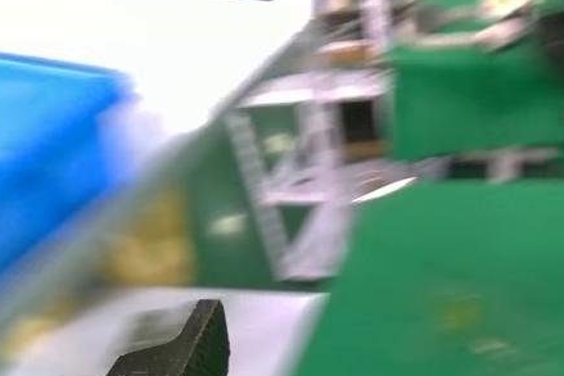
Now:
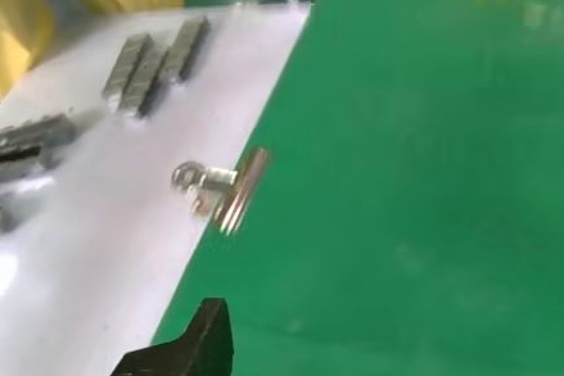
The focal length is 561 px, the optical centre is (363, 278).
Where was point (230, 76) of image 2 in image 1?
[253, 362]
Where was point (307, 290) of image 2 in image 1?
out of view
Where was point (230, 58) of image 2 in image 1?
[254, 345]
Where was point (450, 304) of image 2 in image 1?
out of view
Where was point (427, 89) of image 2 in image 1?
out of view
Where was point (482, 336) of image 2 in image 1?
out of view
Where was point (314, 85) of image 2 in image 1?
out of view
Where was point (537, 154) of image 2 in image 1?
out of view
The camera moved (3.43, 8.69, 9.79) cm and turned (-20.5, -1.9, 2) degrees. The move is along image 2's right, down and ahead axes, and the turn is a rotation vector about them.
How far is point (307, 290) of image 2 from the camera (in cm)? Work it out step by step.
Match in image 1: out of view, so can't triangulate
Depth ≈ 34.6 cm
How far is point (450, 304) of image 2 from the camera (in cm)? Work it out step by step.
Match in image 1: out of view, so can't triangulate
Depth ≈ 32.9 cm
